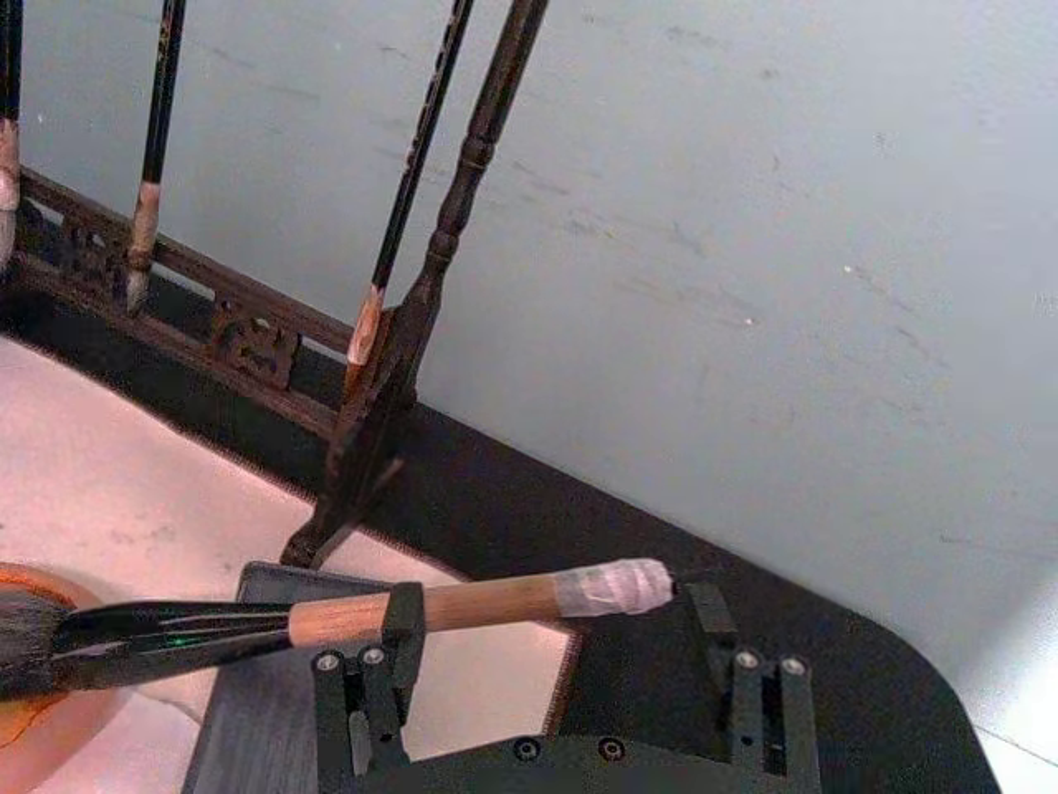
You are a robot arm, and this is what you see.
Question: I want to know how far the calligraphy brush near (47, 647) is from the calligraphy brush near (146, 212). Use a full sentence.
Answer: The real-world distance between the calligraphy brush near (47, 647) and the calligraphy brush near (146, 212) is approximately 19.4 centimetres.

